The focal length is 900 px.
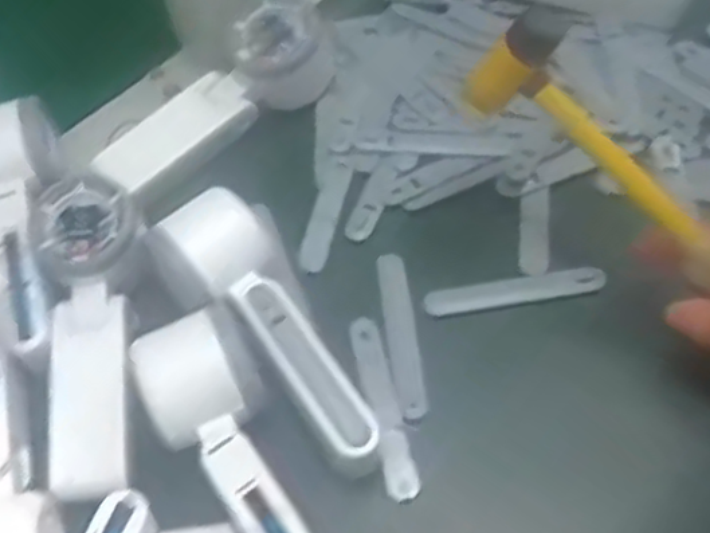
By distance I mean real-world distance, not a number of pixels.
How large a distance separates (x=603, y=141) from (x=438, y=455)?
16.9cm

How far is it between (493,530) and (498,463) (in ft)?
0.102

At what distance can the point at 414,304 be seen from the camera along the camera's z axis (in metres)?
0.487

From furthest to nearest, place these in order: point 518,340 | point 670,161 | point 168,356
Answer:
point 670,161 > point 518,340 > point 168,356

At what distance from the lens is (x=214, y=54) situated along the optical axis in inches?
21.09

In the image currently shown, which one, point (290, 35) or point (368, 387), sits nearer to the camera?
point (368, 387)

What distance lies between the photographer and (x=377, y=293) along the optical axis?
49.3 centimetres

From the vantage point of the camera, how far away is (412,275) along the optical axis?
495mm

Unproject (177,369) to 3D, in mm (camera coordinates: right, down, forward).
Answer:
(-86, 49, 430)

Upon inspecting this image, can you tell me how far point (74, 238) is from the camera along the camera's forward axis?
0.467m

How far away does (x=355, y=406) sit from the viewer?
1.392 ft

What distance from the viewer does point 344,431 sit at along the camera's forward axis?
0.422 m

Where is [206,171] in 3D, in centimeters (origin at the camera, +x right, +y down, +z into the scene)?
(-8.8, -5.6, 52.2)

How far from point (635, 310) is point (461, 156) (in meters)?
0.129

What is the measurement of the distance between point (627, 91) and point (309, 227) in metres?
0.205

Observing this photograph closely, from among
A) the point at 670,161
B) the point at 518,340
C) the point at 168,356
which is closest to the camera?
the point at 168,356

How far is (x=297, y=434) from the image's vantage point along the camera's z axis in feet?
1.472

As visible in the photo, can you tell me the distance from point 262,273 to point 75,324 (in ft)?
0.332

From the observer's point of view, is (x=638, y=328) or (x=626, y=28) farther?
(x=626, y=28)

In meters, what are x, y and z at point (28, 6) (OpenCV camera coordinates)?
(-0.342, -0.273, 0.901)

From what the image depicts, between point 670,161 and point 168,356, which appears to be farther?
point 670,161

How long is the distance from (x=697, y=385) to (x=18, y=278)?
35.0cm

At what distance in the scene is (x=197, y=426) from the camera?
1.394 ft
